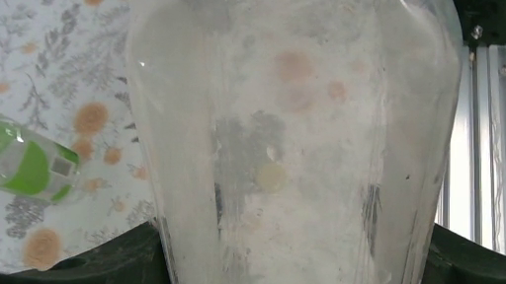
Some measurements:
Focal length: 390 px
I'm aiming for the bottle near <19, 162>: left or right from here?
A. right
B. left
B. left
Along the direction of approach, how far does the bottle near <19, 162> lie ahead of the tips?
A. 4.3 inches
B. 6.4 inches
A. 4.3 inches
